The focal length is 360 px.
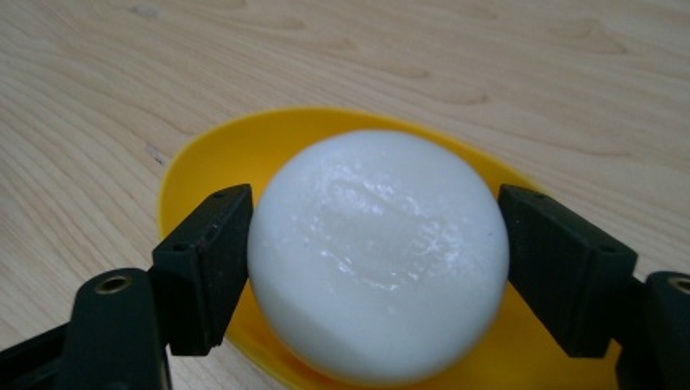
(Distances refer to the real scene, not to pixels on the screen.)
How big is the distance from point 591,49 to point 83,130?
27.7 cm

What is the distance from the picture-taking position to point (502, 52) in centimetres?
18.8

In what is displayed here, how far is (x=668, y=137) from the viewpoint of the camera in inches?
6.10

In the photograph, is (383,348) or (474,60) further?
(474,60)

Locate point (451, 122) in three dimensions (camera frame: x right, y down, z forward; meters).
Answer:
(0.052, -0.035, 0.171)

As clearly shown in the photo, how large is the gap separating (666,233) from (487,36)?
0.414 ft

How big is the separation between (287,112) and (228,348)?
0.092m

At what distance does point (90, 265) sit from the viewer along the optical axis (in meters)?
0.158

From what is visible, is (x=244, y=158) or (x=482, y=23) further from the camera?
(x=482, y=23)

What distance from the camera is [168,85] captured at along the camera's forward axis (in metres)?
0.205

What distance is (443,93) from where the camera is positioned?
0.180m

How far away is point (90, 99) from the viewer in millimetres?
207

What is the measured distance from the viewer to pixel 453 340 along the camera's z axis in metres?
0.066

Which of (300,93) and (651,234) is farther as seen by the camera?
(300,93)

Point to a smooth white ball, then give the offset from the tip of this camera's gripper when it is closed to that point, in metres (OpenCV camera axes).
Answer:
(378, 251), offset (-0.002, 0.005, -0.041)

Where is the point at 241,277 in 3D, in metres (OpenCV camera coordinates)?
(-0.024, 0.019, 0.082)

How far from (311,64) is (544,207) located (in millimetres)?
156

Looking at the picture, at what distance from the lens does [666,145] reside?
153mm

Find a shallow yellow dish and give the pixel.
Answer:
(210, 163)
